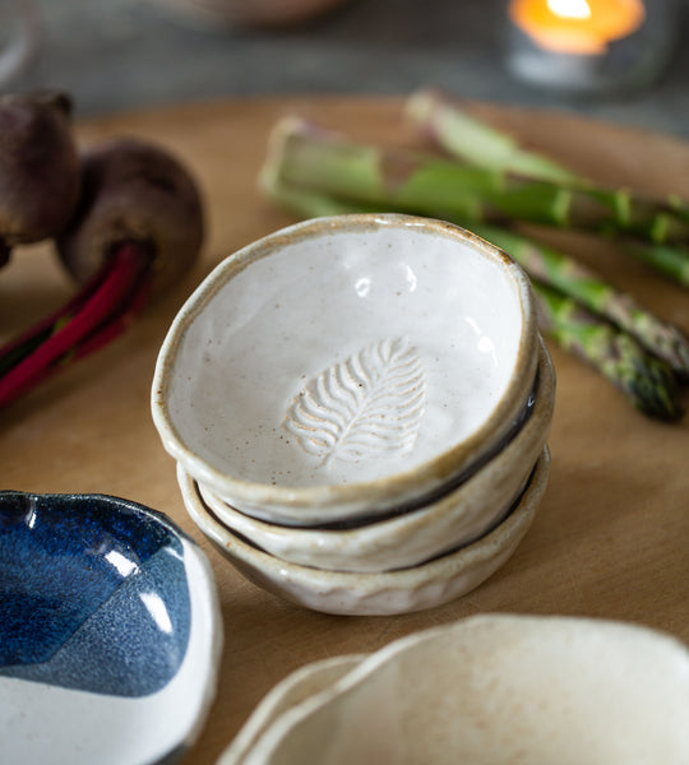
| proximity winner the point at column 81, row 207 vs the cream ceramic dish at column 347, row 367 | The cream ceramic dish at column 347, row 367. |
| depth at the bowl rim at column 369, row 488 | 30.5 cm. |
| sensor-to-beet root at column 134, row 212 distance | 41.9 cm. |
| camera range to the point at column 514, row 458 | 31.2 cm. |
